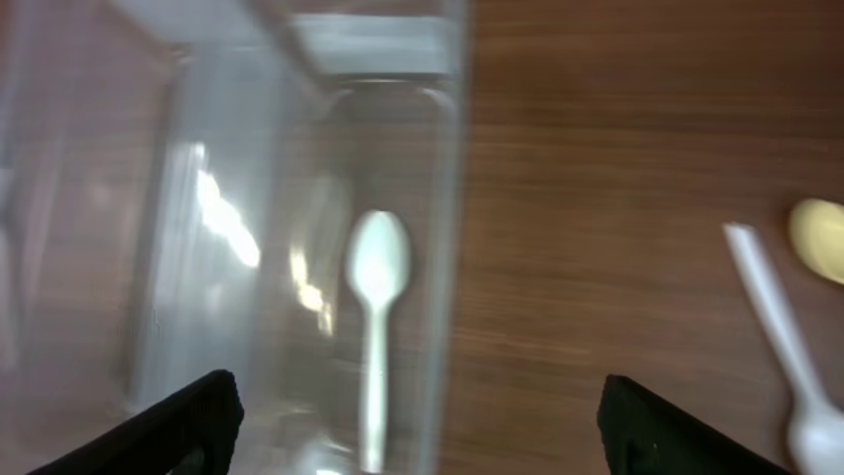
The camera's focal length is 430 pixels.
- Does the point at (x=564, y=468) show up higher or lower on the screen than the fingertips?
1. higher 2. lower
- 2. lower
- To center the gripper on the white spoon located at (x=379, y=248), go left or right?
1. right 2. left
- 2. left
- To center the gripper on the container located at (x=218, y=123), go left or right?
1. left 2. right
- 1. left
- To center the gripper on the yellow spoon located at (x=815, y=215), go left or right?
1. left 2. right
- 2. right
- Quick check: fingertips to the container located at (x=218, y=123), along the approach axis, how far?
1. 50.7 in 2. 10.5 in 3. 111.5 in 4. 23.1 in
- 2. 10.5 in
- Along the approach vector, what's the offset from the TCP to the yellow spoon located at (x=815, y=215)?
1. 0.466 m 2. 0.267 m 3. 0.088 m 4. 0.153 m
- 4. 0.153 m
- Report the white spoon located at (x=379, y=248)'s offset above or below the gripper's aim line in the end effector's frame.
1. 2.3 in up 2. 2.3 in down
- 2. 2.3 in down
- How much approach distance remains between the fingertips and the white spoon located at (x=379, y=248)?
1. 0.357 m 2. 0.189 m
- 2. 0.189 m
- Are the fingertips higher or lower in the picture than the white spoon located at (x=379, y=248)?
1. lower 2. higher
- 1. lower
